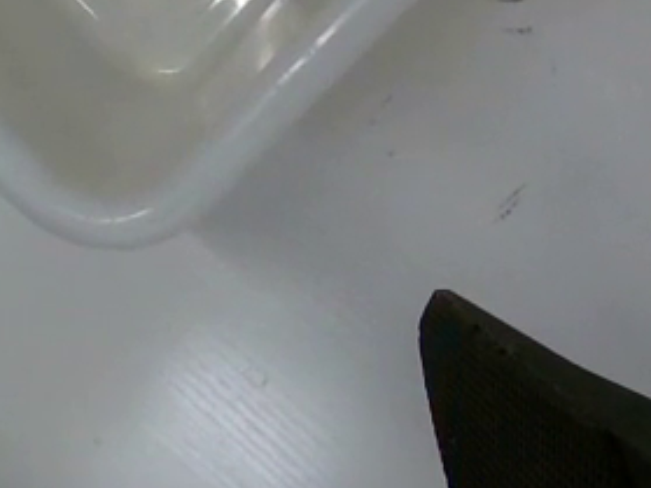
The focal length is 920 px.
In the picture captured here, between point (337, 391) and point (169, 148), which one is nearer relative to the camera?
point (169, 148)

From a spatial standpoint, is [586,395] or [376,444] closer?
[586,395]

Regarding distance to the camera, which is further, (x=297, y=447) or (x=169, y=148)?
(x=297, y=447)

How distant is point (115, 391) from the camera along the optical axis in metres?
0.438

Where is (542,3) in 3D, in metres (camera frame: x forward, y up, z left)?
(0.395, 0.101, -0.090)

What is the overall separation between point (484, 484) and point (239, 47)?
0.297m

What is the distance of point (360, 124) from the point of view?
0.406 m

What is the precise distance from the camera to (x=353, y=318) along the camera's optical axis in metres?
0.432

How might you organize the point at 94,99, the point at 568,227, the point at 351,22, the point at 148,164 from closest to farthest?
the point at 351,22, the point at 148,164, the point at 94,99, the point at 568,227

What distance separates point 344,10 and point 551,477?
18.9 centimetres

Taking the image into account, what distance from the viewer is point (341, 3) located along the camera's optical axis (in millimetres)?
264

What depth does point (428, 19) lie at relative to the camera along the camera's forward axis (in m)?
0.395

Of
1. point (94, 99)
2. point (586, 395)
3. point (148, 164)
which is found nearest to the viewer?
point (586, 395)

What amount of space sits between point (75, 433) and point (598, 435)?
389 millimetres

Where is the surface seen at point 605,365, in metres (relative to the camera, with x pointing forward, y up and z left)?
(0.443, -0.055, -0.126)

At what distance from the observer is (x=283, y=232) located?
41.8cm

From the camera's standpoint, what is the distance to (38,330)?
42.7cm

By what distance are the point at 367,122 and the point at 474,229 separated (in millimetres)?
68

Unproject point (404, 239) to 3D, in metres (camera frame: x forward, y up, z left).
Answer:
(0.421, 0.002, -0.034)

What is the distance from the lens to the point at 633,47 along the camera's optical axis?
402 millimetres

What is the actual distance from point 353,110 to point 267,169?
1.80 inches

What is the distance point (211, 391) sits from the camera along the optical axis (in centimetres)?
44.0

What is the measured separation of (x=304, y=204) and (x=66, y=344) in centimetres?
13.2
